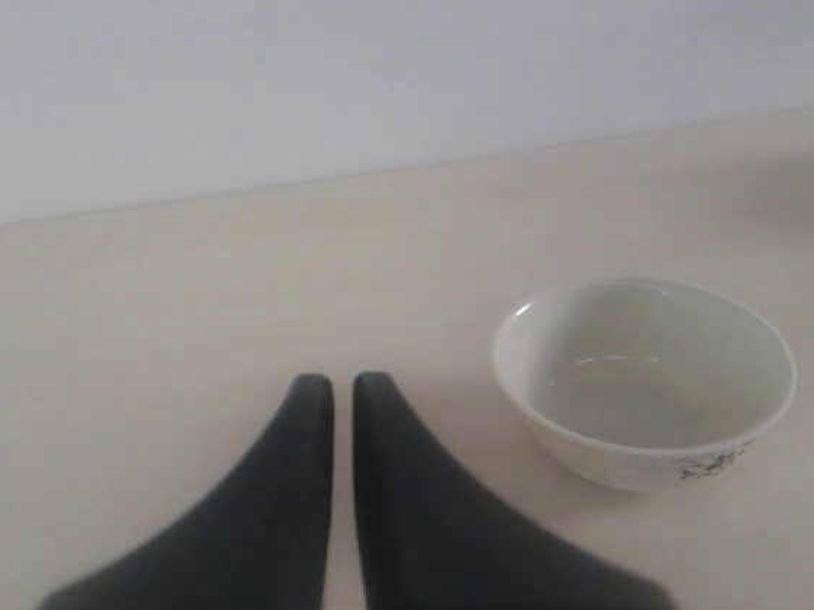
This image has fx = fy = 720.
Query: Width of the white bowl please. (Unit: cm)
Result: 12.1 centimetres
Query: Let me know the depth of the white bowl. (Unit: cm)
Result: 37.4 centimetres
